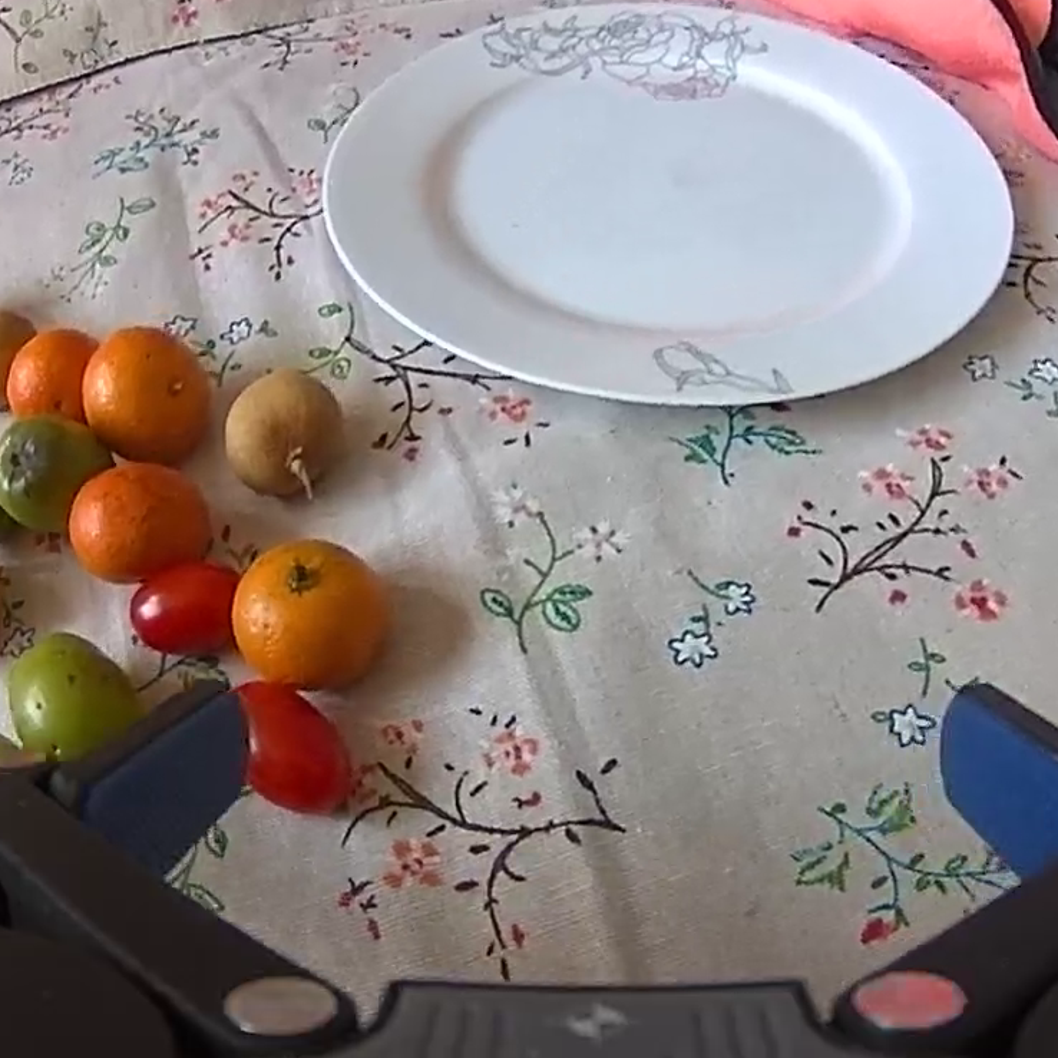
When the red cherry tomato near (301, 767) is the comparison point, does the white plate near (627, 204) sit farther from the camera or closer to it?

farther

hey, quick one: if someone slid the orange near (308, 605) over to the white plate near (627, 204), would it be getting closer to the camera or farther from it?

farther

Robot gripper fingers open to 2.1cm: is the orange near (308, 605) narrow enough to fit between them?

no

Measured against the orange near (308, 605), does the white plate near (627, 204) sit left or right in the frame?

right

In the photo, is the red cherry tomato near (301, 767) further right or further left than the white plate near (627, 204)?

left

